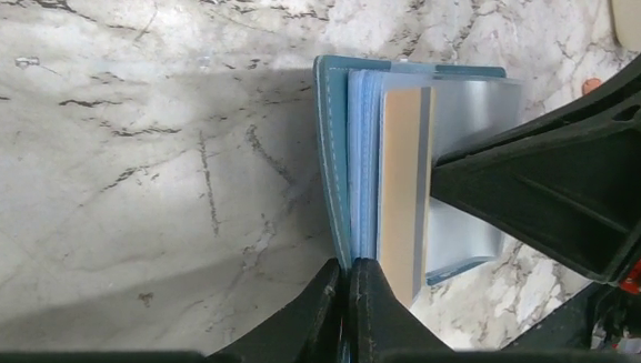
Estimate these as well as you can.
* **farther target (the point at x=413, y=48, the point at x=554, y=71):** point at x=554, y=71
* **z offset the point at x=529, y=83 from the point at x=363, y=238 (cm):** 12.4
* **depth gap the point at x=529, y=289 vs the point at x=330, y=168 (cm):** 18.2
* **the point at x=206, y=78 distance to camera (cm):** 14.3
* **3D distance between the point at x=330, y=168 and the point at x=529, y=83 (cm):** 18.6
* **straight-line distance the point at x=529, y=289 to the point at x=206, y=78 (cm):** 26.7
